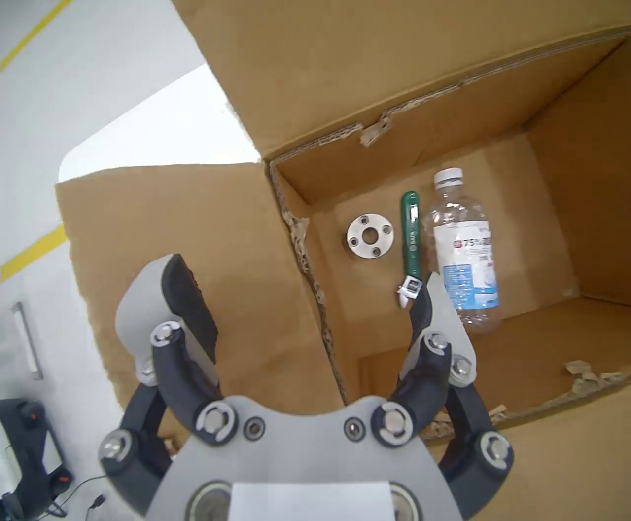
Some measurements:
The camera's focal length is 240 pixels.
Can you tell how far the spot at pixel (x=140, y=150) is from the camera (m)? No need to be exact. 0.38 m
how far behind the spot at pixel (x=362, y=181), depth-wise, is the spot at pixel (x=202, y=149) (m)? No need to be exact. 0.07 m
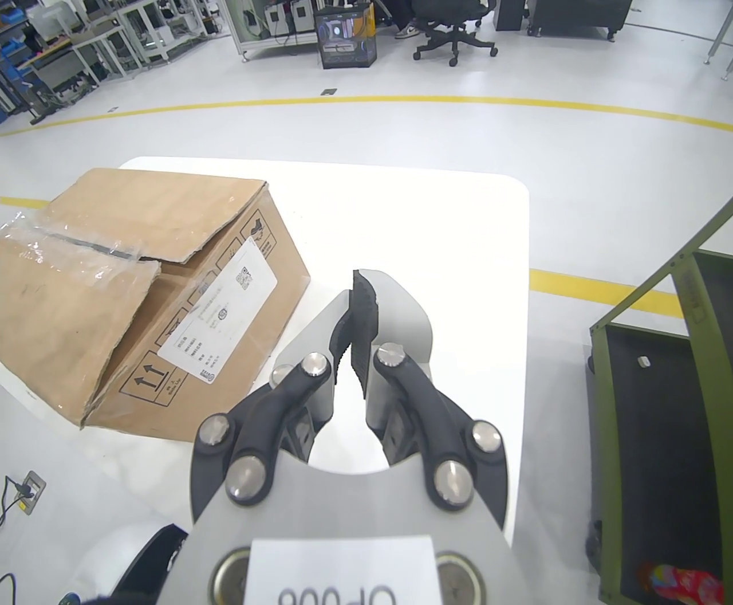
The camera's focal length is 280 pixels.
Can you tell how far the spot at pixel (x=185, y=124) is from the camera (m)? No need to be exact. 2.27 m
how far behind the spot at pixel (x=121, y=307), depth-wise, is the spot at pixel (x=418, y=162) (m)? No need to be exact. 1.35 m
